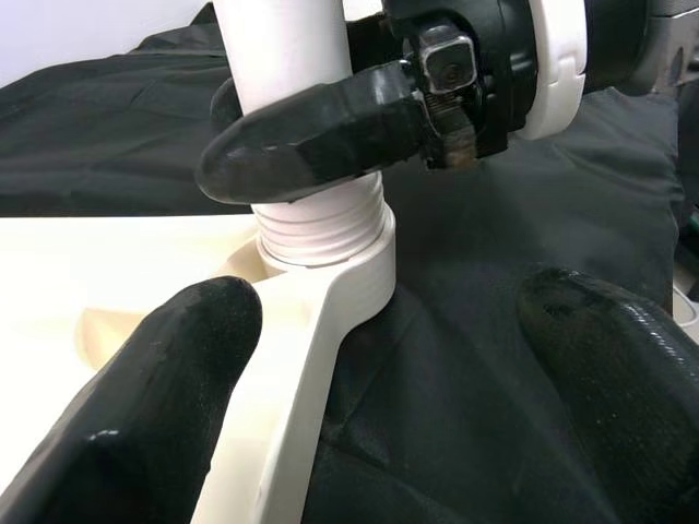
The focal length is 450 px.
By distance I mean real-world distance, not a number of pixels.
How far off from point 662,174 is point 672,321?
0.851ft

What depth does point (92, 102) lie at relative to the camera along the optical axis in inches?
17.88

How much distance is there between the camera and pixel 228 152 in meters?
0.123

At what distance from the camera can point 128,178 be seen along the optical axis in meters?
0.327

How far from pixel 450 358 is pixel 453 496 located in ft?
0.183

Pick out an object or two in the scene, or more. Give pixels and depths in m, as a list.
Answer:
- corner socket (329, 268): 0.176 m

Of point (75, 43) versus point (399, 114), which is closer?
point (399, 114)

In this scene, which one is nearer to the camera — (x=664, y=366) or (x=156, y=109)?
(x=664, y=366)

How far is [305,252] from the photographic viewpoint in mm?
176

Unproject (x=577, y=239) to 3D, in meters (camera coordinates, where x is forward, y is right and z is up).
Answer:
(0.238, 0.119, 0.011)

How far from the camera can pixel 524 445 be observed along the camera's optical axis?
164mm

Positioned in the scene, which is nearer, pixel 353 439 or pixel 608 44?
pixel 608 44

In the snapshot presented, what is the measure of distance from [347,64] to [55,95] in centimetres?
47.8

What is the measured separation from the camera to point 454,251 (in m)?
0.238

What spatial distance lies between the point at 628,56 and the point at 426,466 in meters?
0.144

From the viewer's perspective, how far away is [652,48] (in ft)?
0.392

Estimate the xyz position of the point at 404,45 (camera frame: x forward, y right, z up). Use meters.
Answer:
(0.121, 0.014, 0.058)

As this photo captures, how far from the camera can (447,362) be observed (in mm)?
193
